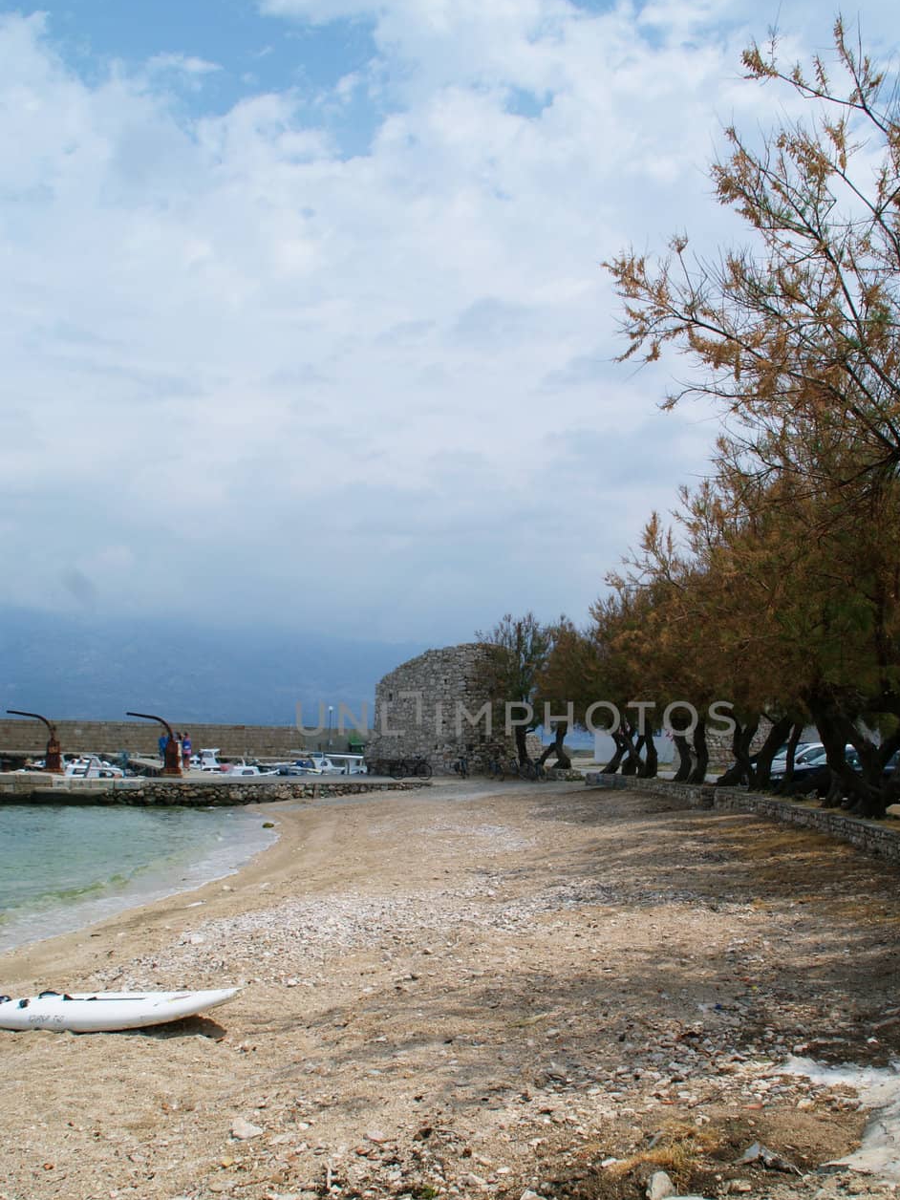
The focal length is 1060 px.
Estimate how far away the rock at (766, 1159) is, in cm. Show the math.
Edge pixels: (742, 1154), (801, 1170)
True size ≈ 25.1 cm
Size in the image = √((801 - 742)² + (1170 - 1154)²) = 61 px
Distance from the camera = focal length × true size / size in the image = 1060 × 25.1 / 61 = 436.2 cm
